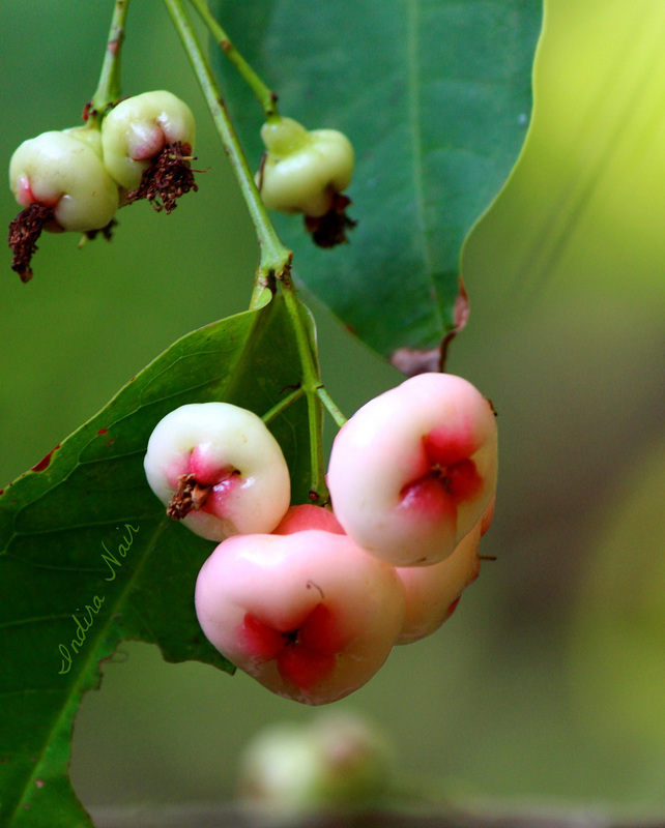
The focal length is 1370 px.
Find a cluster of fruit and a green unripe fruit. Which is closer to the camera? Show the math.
Cluster of fruit: pixel (344, 554), depth: about 20.6 cm
Green unripe fruit: pixel (304, 168), depth: about 26.8 cm
Depths: 20.6 < 26.8
Closer to the camera: cluster of fruit
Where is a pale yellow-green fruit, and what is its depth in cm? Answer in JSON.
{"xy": [64, 180], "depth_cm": 24.5}
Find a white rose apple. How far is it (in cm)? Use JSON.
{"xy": [219, 470], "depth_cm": 21.1}
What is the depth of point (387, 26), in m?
0.295
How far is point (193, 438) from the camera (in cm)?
21.3
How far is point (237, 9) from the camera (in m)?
0.300
